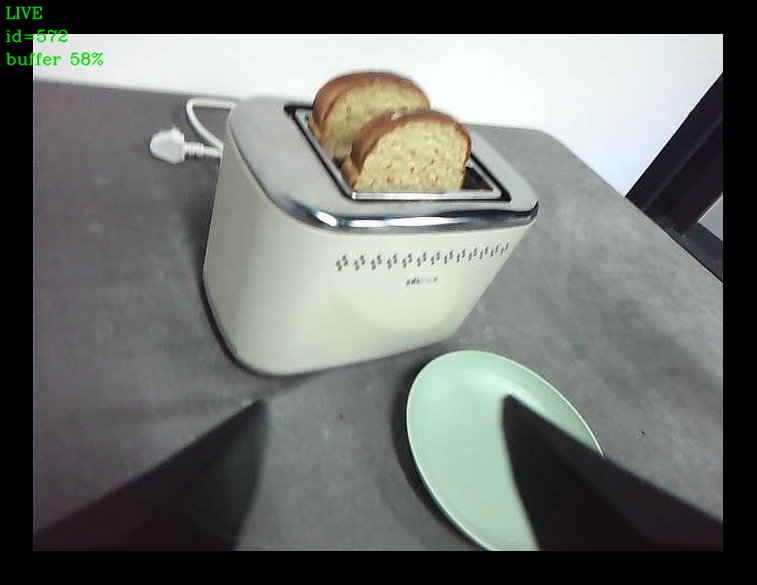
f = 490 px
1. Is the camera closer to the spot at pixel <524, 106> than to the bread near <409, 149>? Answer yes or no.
No.
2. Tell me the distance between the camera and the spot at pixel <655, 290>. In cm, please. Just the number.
80.8
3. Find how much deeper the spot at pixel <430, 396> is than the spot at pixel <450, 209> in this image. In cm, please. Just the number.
9.5
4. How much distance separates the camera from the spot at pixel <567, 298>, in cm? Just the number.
69.1
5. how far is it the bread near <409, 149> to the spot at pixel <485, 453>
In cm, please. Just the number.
27.2
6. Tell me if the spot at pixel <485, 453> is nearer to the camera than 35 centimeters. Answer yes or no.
No.
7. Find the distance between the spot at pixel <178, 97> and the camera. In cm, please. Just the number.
68.7
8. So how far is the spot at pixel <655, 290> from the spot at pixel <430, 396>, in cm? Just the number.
54.5
